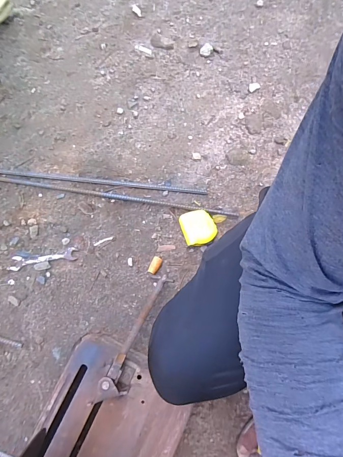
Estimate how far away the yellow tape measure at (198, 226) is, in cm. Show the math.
Edge pixels: (193, 210), (204, 245)
Physical size across the view ≈ 9.0 cm
Size in the image = √((204 - 193)² + (245 - 210)²) = 37 px
Focal length ≈ 290 px
Distance = focal length × physical size / size in the image = 290 × 9.0 / 37 = 70.5 cm
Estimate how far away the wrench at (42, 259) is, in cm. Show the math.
Edge pixels: (7, 267), (73, 255)
Physical size across the view ≈ 16.4 cm
Size in the image = √((73 - 7)² + (267 - 255)²) = 67 px
Distance = focal length × physical size / size in the image = 290 × 16.4 / 67 = 71.0 cm
